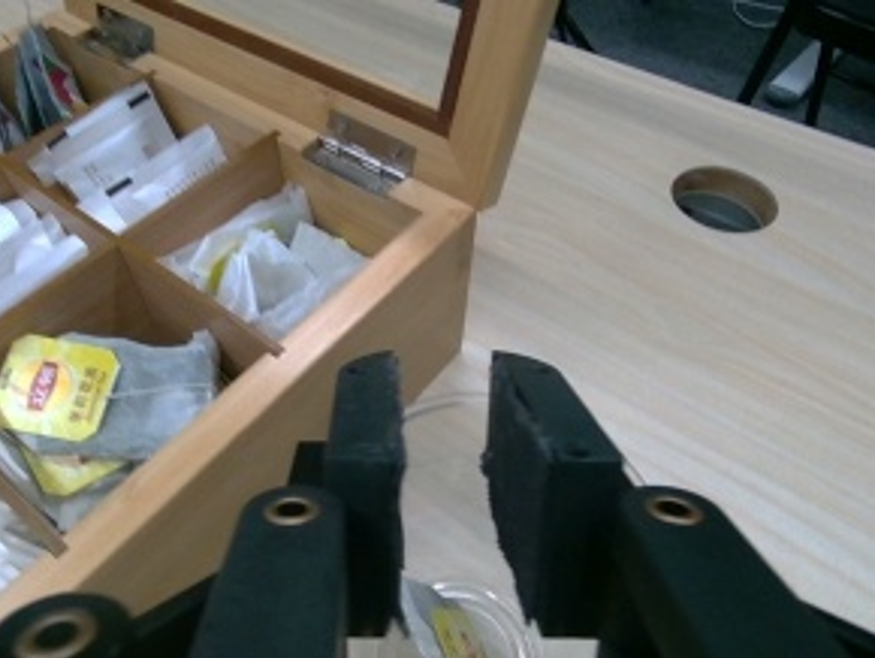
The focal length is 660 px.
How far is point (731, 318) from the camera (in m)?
0.28
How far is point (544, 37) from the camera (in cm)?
18.4
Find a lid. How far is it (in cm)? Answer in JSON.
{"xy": [300, 52], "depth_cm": 23.5}
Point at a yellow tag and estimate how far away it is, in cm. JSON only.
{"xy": [55, 381], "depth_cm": 18.6}
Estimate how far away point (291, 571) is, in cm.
6.1
